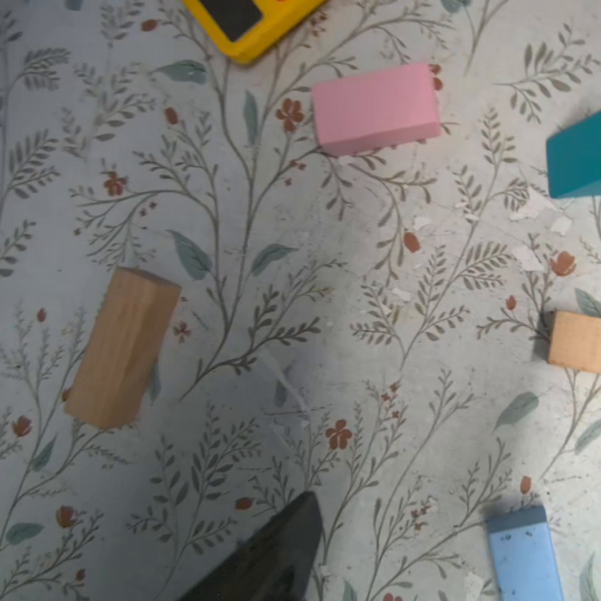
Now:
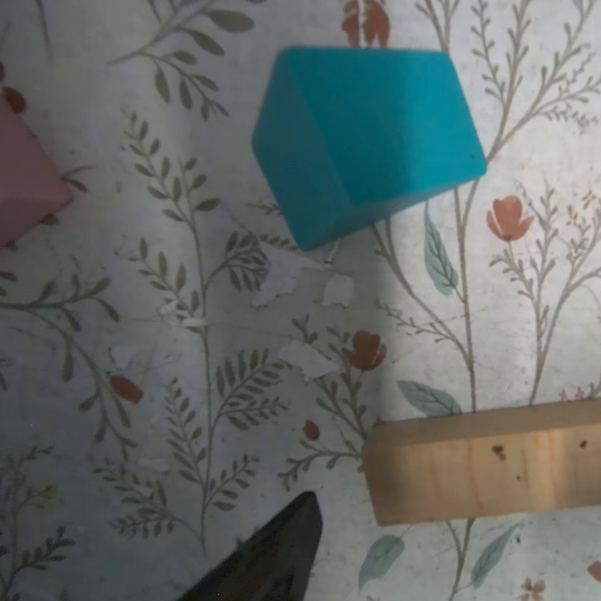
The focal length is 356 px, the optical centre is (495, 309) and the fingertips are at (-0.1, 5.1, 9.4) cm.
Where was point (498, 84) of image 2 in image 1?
out of view
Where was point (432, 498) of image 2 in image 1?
[588, 353]
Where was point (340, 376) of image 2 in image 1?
[542, 274]
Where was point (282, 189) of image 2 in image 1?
[560, 163]
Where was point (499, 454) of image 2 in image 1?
out of view
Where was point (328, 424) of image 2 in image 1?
[523, 302]
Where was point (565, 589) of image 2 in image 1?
out of view
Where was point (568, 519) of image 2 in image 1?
out of view
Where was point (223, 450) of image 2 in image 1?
[450, 298]
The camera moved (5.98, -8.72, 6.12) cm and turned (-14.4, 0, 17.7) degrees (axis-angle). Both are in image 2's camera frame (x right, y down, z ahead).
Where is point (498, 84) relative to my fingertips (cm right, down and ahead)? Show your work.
Same point in image 1: out of view, so can't triangulate
Estimated depth ≈ 9.1 cm
Right of the camera ≈ 0.1 cm
Down from the camera ≈ -5.4 cm
Offset = (right, down, depth) − fingertips = (0.1, -5.4, 9.1) − (-0.1, 5.1, 9.4) = (0.2, -10.5, -0.3) cm
Would closing now pinch that exact spot? no
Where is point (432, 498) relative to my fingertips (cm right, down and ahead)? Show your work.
Same point in image 1: (588, 353)
Lens distortion: small
Without the rotation = (588, 353) rotated by (14.4, 0, -17.7) degrees = (584, 234)
Shift in y = 234 − 498 = -264 px
Pixels from centre = 234 − 309 = -75 px
Depth = (focal length × move down − pixels from centre × move ahead) ÷ shift = (356 × (-8.72) − (-75) × 6.12) ÷ (-264) = (-3104.32 − (-459)) ÷ (-264) = -2645.32 ÷ (-264) = 10.0 cm
Right of the camera ≈ -1.8 cm
Down from the camera ≈ 5.0 cm
Offset = (right, down, depth) − fingertips = (-1.8, 5.0, 10.0) − (-0.1, 5.1, 9.4) = (-1.7, -0.1, 0.6) cm
Would closing now pinch that exact spot? maybe
